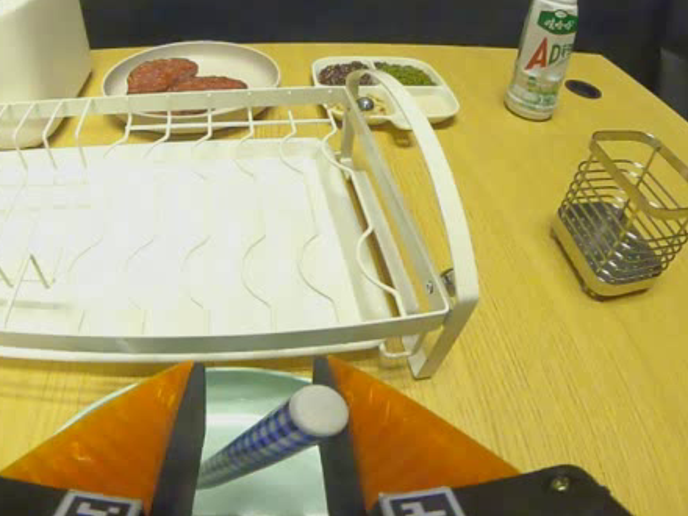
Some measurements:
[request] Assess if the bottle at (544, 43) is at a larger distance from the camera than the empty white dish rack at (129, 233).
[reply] yes
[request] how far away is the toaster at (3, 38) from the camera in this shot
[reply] 0.322m
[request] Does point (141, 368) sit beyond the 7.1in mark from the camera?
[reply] yes
